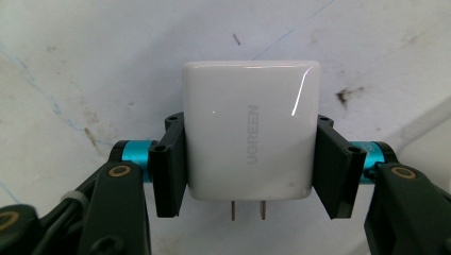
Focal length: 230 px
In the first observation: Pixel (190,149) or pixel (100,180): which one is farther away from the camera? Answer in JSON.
{"estimate": "pixel (190,149)"}
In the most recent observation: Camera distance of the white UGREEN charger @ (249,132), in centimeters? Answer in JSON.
{"estimate_cm": 8.2}
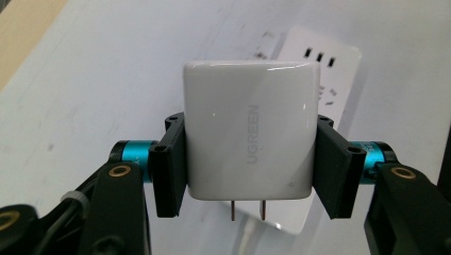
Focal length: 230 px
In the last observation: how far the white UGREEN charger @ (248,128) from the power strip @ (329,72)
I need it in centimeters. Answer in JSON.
{"estimate_cm": 20.4}
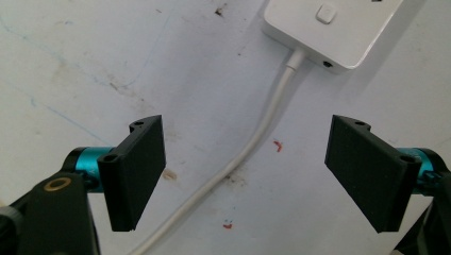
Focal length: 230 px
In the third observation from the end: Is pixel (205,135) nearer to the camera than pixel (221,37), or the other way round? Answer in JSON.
{"estimate": "pixel (205,135)"}
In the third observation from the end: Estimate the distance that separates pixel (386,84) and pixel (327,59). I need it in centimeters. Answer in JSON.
{"estimate_cm": 3.2}
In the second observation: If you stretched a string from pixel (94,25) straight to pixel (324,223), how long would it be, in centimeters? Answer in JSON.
{"estimate_cm": 36.6}
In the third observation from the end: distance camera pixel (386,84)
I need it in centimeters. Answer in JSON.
{"estimate_cm": 11.1}
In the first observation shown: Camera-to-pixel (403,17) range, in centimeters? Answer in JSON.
{"estimate_cm": 10.5}
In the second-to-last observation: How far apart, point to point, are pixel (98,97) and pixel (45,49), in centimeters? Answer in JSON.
{"estimate_cm": 10.0}
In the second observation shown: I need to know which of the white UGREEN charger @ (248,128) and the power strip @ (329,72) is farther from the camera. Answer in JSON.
{"estimate": "power strip"}
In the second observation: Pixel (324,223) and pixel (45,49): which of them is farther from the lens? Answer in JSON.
{"estimate": "pixel (45,49)"}
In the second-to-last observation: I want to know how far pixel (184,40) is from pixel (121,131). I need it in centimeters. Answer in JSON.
{"estimate_cm": 13.7}
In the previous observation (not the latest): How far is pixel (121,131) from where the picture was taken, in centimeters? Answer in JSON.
{"estimate_cm": 26.1}
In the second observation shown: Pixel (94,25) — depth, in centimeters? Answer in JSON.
{"estimate_cm": 29.8}
